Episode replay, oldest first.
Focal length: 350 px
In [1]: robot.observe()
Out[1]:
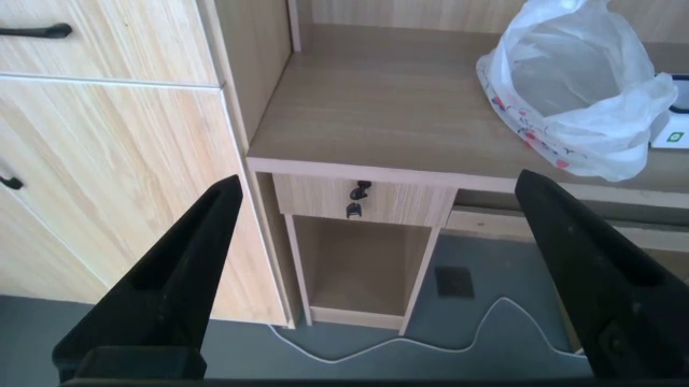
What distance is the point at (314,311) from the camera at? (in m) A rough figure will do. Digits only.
1.01

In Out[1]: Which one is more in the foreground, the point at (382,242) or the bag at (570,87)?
bag at (570,87)

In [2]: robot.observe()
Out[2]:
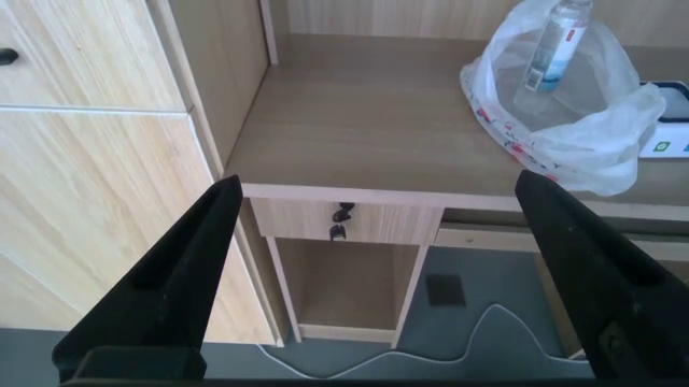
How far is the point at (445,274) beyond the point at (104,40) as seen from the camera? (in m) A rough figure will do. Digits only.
0.81

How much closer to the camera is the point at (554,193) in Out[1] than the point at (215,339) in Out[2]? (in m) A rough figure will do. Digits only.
0.85

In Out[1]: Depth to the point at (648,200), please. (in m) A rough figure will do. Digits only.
0.50

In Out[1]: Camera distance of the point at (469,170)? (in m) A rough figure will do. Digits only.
0.51

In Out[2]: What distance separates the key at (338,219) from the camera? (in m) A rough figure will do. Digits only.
0.53

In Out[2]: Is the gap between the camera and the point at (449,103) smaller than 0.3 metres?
No.

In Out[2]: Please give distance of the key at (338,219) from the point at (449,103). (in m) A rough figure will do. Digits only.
0.30

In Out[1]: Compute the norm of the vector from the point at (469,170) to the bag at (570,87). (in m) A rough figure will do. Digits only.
0.31

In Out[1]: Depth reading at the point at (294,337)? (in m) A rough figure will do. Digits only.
1.05

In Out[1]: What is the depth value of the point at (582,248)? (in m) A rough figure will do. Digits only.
0.10

